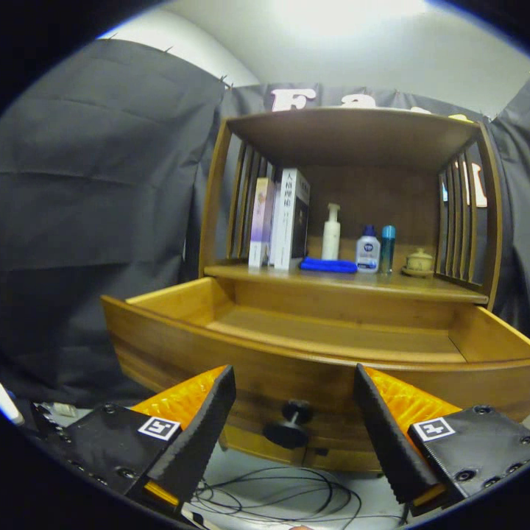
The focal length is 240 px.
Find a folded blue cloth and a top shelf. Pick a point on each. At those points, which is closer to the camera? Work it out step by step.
Folded blue cloth: pixel (328, 265), depth ≈ 55.7 cm
Top shelf: pixel (354, 129), depth ≈ 44.0 cm
Comparison: 44.0 < 55.7
Closer to the camera: top shelf
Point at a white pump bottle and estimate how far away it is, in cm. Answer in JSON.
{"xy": [331, 232], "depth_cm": 61.2}
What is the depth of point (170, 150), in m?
0.838
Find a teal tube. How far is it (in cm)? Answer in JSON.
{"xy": [387, 249], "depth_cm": 59.0}
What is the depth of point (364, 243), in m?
0.584
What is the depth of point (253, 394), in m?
0.193
